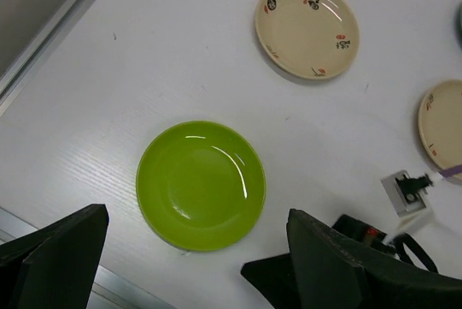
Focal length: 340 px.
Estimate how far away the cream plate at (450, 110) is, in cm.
50.6
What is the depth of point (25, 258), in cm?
8.7
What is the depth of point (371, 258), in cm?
8.8
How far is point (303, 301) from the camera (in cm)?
12.3
